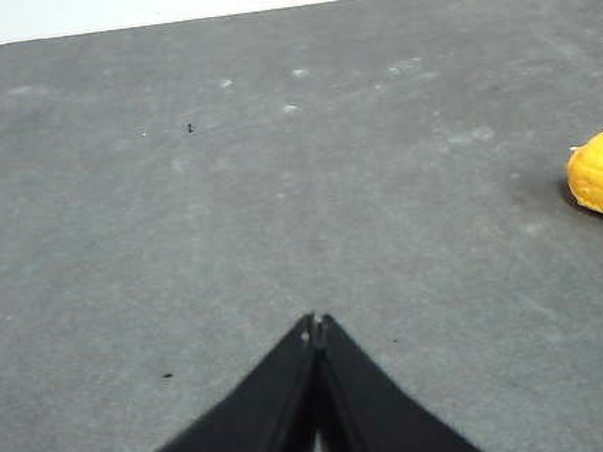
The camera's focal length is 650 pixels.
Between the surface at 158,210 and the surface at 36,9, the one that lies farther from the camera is the surface at 36,9.
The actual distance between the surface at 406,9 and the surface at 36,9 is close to 38 centimeters.
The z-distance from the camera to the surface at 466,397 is 25 centimeters.
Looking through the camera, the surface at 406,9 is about 64 centimeters away.
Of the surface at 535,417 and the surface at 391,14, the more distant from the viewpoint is the surface at 391,14.
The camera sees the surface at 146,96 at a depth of 53 centimeters.
